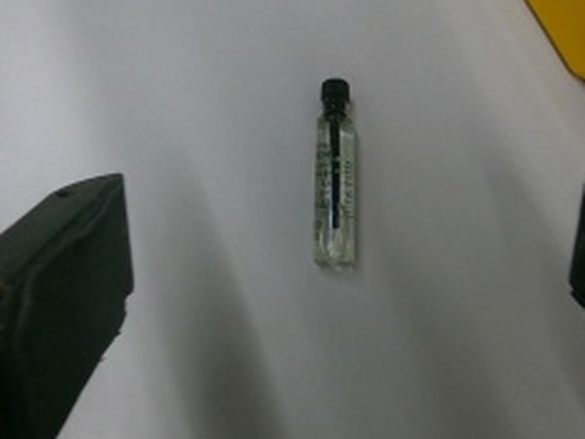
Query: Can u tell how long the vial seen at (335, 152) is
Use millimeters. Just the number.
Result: 52
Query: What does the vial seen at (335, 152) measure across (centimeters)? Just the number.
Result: 1.1
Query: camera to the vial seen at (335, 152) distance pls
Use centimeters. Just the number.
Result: 14.5
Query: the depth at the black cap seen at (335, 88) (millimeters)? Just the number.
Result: 151
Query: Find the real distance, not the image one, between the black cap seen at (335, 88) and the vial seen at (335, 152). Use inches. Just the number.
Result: 0.7
